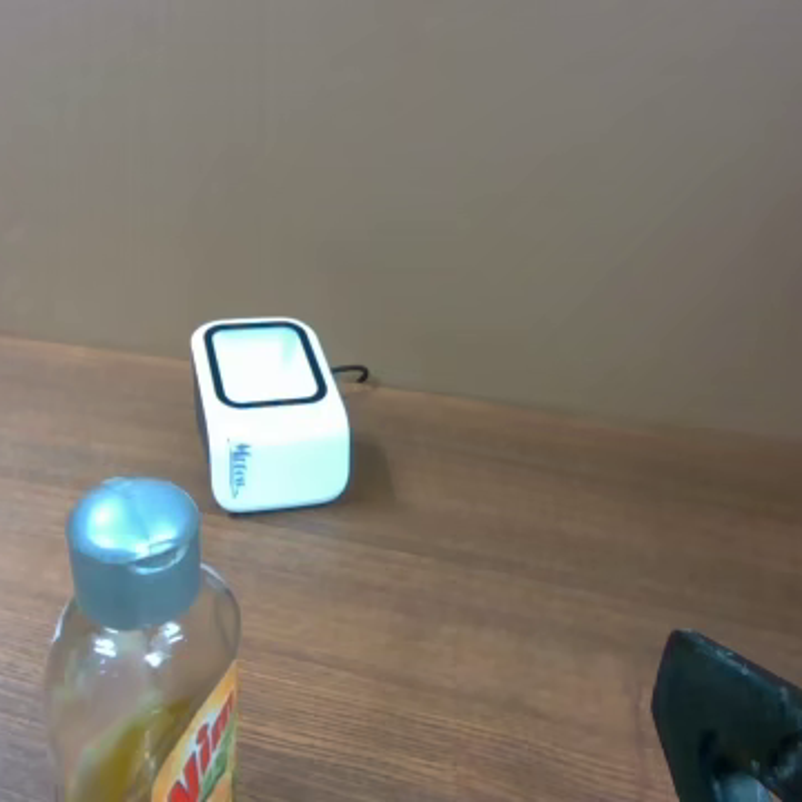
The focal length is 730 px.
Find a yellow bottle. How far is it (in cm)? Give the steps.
Pixel: (143, 720)
Edges: (54, 640), (237, 640)
Apparent size = 237 - 54 = 183 px
Actual size ≈ 4.7 cm
Distance = focal length × actual size / apparent size = 730 × 4.7 / 183 = 18.7 cm
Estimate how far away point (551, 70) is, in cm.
50.9
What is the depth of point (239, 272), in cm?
63.6
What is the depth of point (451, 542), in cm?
44.0
